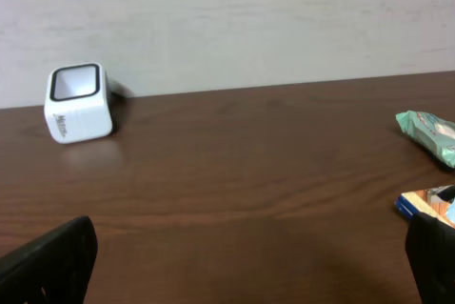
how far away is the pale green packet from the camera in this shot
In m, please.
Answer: 0.392
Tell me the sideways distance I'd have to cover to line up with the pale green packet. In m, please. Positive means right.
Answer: 0.241
